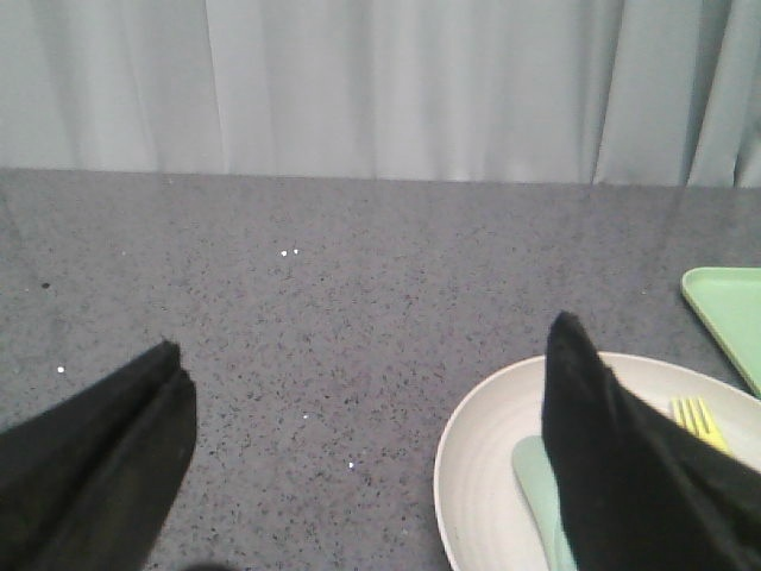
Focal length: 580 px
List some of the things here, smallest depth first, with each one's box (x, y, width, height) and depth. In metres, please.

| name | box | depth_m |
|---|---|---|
| beige plate | [434, 353, 327, 218] | 0.315 |
| light green utensil | [512, 435, 65, 136] | 0.332 |
| yellow fork | [671, 397, 59, 57] | 0.365 |
| green tray | [681, 268, 80, 129] | 0.487 |
| white curtain | [0, 0, 761, 187] | 0.637 |

